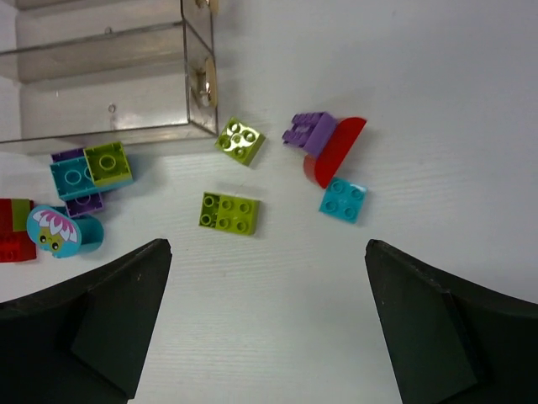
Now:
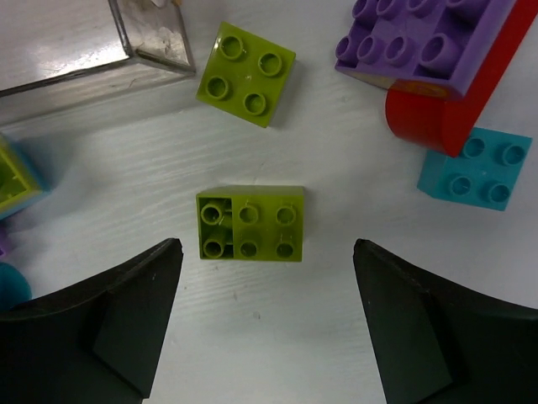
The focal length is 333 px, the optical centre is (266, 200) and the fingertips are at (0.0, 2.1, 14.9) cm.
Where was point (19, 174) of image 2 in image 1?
[128, 165]
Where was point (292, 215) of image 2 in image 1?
[247, 207]
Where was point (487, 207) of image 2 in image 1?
[344, 220]
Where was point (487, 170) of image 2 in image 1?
[344, 200]
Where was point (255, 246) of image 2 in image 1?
[227, 221]
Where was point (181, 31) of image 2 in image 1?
[215, 117]
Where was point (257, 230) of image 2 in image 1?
[229, 213]
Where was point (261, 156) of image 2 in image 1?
[241, 181]
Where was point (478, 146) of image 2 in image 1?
[339, 187]
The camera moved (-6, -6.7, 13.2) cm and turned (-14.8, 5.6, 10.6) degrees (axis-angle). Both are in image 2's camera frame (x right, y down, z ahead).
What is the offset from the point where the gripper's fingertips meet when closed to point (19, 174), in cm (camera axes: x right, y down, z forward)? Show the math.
Same point in image 1: (128, 165)
Lens distortion: small
Without the rotation = (128, 165) rotated by (14.8, -5.6, -10.6) degrees = (66, 103)
Shift in y = 103 - 174 = -71 px
Pixels from centre = 103 - 200 = -97 px
Depth = (focal length * move down - pixels from centre * move ahead) / shift = (333 * (-6.7) - (-97) * 13.2) / (-71) = (-2231.1 - (-1280.4)) / (-71) = -950.7 / (-71) = 13.4 cm
Right of the camera ≈ -10.1 cm
Down from the camera ≈ -1.1 cm
Offset = (right, down, depth) - fingertips = (-10.1, -1.1, 13.4) - (0.0, 2.1, 14.9) = (-10.1, -3.2, -1.5) cm
Would closing now pinch that exact spot? no
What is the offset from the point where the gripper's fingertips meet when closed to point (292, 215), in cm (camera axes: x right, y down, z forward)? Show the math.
Same point in image 1: (247, 207)
Lens distortion: small
Without the rotation = (247, 207) rotated by (14.8, -5.6, -10.6) degrees = (207, 126)
Shift in y = 126 - 215 = -89 px
Pixels from centre = 126 - 200 = -74 px
Depth = (focal length * move down - pixels from centre * move ahead) / shift = (333 * (-6.7) - (-74) * 13.2) / (-89) = (-2231.1 - (-976.8)) / (-89) = -1254.3 / (-89) = 14.1 cm
Right of the camera = (x - centre x) * depth / focal length = (292 - 266) * 14.1 / 333 = 1.1 cm
Down from the camera = (y - centre y) * depth / focal length = (215 - 200) * 14.1 / 333 = 0.6 cm
Offset = (right, down, depth) - fingertips = (1.1, 0.6, 14.1) - (0.0, 2.1, 14.9) = (1.1, -1.5, -0.8) cm
Would closing now pinch that exact spot? maybe
